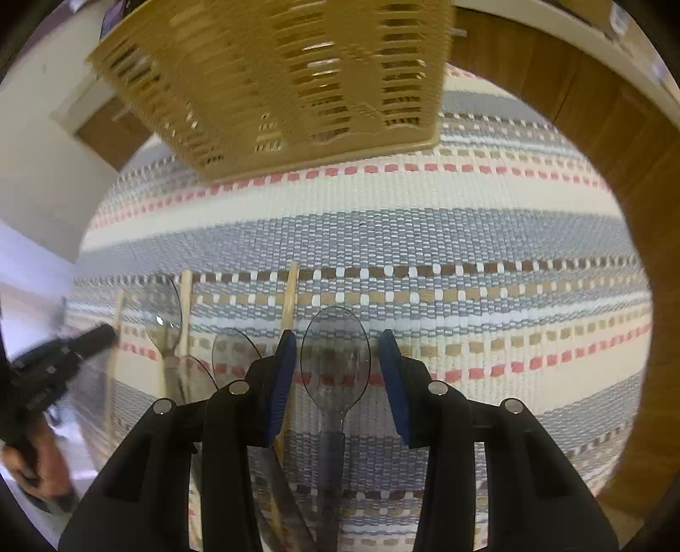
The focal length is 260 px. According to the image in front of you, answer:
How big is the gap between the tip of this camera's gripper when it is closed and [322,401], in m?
0.032

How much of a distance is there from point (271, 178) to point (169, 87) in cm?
9.9

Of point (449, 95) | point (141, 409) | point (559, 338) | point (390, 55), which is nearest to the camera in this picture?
point (390, 55)

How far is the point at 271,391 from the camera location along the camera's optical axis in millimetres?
78

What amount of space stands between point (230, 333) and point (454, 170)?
6.99 inches

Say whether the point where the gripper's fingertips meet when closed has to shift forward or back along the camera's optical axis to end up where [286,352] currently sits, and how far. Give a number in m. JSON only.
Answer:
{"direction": "back", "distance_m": 0.024}

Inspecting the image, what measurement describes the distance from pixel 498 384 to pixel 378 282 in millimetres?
90

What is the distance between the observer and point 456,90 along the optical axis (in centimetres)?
17.3

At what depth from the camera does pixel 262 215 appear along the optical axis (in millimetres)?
166

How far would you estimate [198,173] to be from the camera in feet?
0.550

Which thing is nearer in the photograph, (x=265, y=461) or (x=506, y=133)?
(x=265, y=461)

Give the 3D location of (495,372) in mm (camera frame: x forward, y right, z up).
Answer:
(117, 85, -52)

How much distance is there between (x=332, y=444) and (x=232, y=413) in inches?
3.15

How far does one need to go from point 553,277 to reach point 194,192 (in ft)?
0.888

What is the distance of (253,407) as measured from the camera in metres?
0.071

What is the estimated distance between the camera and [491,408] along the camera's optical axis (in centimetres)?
6.9

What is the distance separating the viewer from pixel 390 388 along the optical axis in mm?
92

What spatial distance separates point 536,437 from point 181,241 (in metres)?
0.229

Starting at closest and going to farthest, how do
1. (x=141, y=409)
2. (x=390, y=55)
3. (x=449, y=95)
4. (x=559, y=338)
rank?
(x=390, y=55)
(x=559, y=338)
(x=141, y=409)
(x=449, y=95)

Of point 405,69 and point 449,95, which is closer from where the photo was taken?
point 405,69

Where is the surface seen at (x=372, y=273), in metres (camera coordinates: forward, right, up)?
(0.143, 0.018, 0.002)

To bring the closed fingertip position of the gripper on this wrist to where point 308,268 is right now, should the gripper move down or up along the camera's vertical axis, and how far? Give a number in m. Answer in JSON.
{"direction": "up", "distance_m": 0.041}

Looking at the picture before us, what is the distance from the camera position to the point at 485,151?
15.4cm

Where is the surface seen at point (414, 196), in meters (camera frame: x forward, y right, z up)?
(0.152, 0.046, 0.049)

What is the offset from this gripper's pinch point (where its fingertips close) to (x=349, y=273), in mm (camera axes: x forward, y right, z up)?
(16, 5, 38)

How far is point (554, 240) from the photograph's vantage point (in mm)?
130
